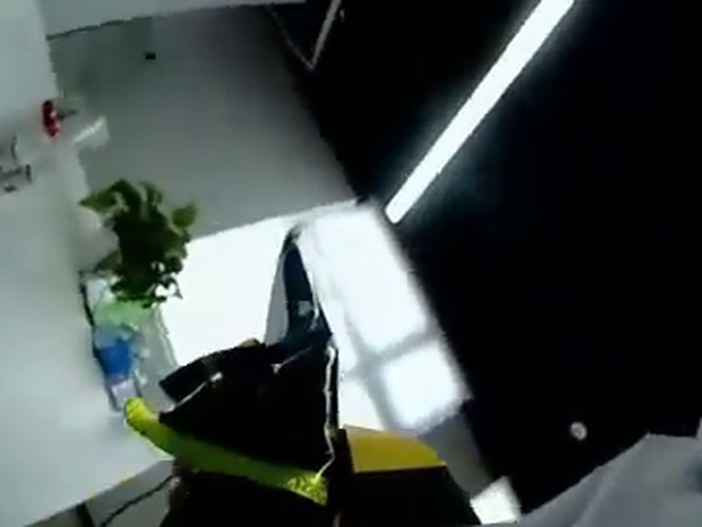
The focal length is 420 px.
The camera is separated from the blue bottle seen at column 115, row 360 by 0.8 m.
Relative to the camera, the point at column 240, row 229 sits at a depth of 2.8 m.
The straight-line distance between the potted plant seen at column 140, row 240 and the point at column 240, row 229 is 1.8 m.
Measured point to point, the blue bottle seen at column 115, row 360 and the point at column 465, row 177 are 2.5 m apart.
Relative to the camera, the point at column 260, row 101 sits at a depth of 3.2 m.
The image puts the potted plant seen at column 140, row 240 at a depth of 1.0 m.
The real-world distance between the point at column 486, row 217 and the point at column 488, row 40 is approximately 1.2 m.
